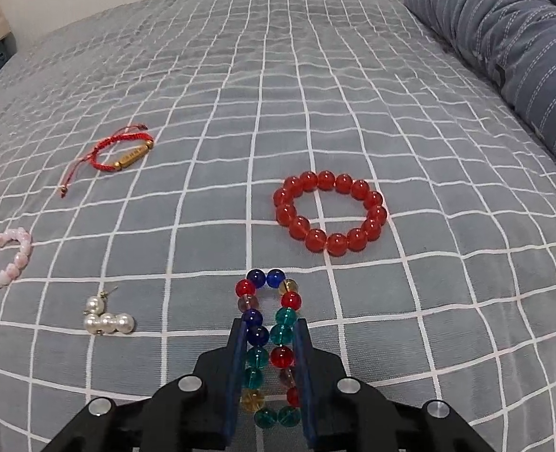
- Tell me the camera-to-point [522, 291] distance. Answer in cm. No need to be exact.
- Point [522, 291] sits about 16 cm away.
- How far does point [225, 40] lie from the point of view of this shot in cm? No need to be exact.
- Somewhere near 48 cm.
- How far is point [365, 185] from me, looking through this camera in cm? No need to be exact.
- 21 cm.
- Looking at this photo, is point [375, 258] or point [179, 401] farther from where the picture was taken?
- That would be point [375, 258].
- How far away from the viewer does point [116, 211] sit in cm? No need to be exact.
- That's 20 cm.
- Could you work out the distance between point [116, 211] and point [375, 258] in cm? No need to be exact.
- About 19 cm, straight-line.
